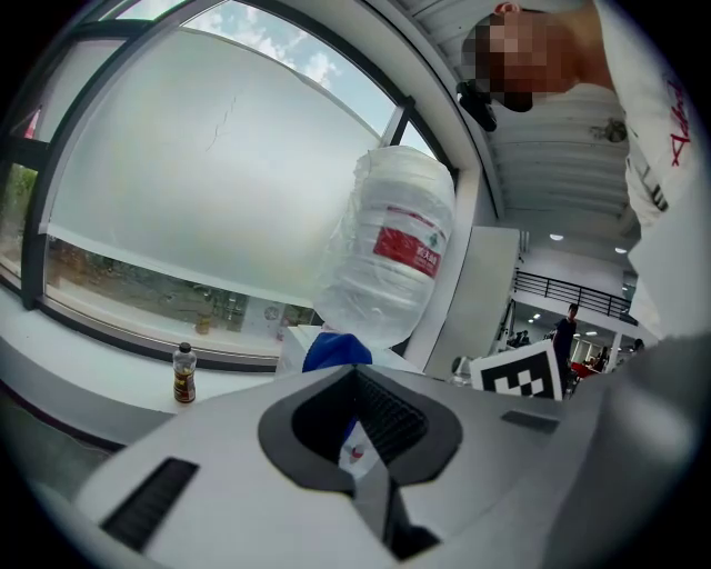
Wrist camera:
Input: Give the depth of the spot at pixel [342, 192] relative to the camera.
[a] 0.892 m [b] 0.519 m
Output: [a]
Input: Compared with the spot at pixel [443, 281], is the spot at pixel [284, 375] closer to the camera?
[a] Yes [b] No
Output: [a]
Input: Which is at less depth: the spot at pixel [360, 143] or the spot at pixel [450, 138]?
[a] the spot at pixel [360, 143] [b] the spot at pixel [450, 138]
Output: [a]
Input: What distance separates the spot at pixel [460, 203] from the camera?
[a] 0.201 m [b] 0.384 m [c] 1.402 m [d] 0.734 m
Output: [c]
